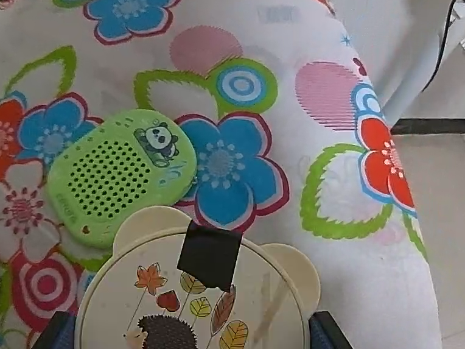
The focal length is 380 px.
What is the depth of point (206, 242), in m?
0.119
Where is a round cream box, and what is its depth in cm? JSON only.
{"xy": [192, 346], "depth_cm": 10.9}
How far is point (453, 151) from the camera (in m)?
1.040
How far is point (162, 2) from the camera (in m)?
0.284
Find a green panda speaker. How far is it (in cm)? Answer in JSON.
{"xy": [122, 179], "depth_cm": 22.3}
